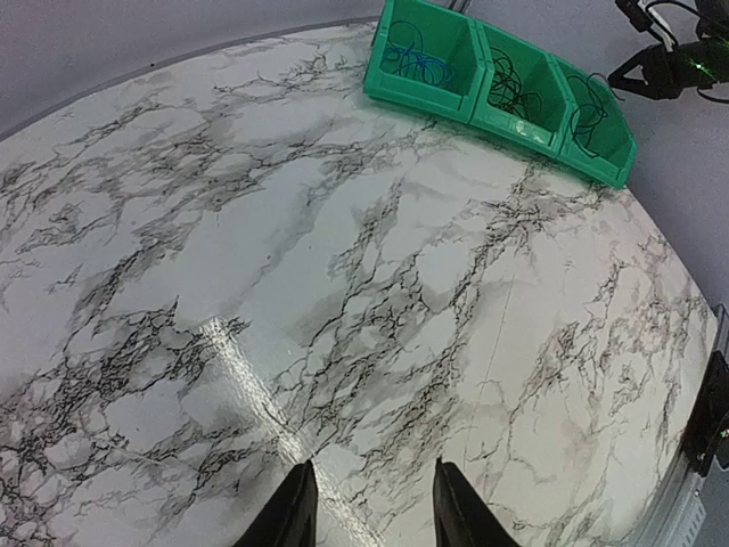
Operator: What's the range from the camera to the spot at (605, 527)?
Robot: 26.2 cm
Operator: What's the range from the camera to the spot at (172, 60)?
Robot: 35.9 cm
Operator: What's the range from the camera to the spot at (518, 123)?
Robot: 39.1 cm
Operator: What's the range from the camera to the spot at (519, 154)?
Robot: 43.5 cm
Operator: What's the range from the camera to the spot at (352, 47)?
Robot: 44.3 cm
